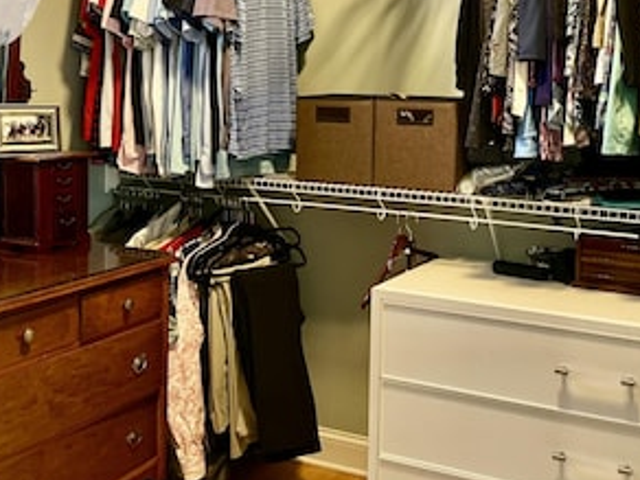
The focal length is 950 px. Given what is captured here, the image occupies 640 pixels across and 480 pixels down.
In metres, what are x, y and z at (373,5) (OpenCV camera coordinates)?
(0.18, -0.78, 3.10)

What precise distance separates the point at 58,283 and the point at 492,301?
111 centimetres

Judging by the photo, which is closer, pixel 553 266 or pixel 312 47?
pixel 553 266

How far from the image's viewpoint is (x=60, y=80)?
10.3 ft

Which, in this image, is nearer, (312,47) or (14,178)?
(14,178)

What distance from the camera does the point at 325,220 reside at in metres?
3.30

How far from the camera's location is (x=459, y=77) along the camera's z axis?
8.70ft

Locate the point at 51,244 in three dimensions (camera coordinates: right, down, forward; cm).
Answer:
(-77, 1, 274)

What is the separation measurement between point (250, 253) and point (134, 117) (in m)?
0.57

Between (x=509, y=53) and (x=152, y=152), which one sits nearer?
(x=509, y=53)

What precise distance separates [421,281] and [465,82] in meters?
0.57

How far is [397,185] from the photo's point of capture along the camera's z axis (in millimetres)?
2729

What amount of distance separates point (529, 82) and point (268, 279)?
1.06m

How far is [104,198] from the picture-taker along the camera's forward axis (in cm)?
339

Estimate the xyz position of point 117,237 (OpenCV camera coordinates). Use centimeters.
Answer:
(-69, -1, 324)

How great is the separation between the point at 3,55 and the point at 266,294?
1.08 meters

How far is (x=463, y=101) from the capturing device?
264cm

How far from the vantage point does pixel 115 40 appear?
2.95 metres

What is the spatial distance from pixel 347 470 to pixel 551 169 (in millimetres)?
1299

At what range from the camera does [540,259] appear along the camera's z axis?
270 centimetres

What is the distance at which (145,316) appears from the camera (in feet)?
9.05
